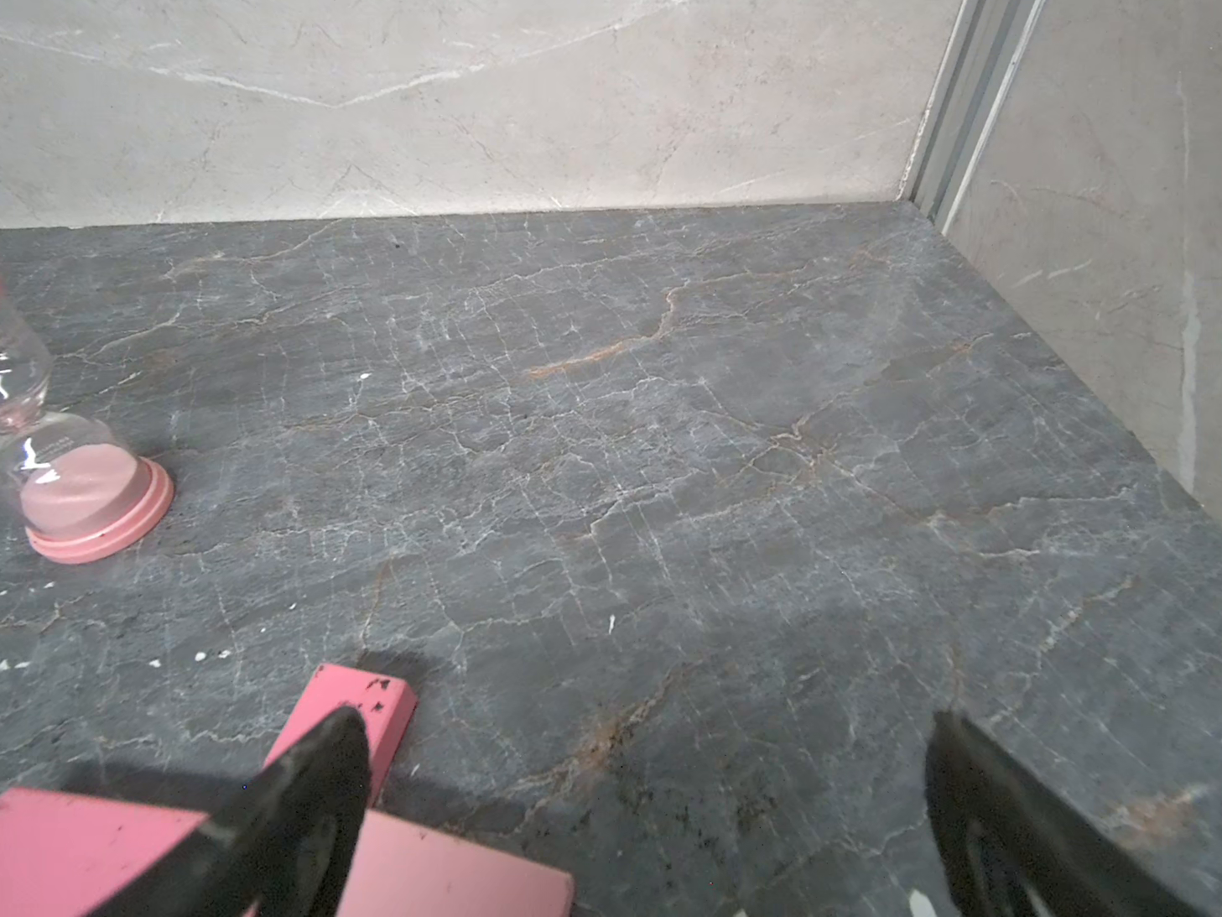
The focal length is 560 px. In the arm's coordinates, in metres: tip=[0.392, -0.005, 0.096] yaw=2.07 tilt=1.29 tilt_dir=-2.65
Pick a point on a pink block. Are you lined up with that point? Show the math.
Pink block: at (385, 698)
Going straight down, the gripper lands at: (645, 862)
Error right in the image ≈ -0.077 m
Error up in the image ≈ 0.033 m
Image right, in the arm's axes = (cos(yaw), sin(yaw)) = (cos(2.07), sin(2.07)) = (-0.479, 0.878)
Image up, in the arm's axes = (-sin(yaw), cos(yaw)) = (-0.878, -0.479)
Move = error right * image right + error up * image up = -0.077 * (-0.479, 0.878) + 0.033 * (-0.878, -0.479) = (0.008, -0.083) m
New position = tip + move = (0.392, -0.005) + (0.008, -0.083) = (0.400, -0.088) m
Length of the move = sqrt(0.008^2 + (-0.083)^2) = 0.083 m
Lined up (within 0.02 m)? 0.083 >= 0.02, so no
